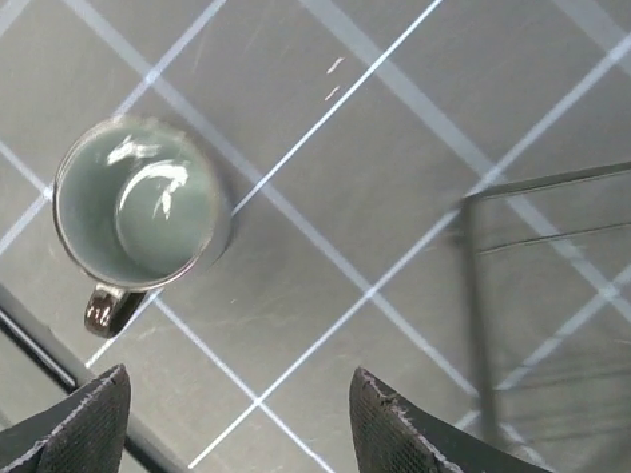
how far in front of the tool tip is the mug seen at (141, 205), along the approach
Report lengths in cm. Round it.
21cm more.
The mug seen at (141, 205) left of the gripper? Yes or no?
Yes.
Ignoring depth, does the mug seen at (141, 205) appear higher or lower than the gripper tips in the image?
The mug seen at (141, 205) is higher in the image.
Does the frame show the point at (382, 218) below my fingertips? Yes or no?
No.
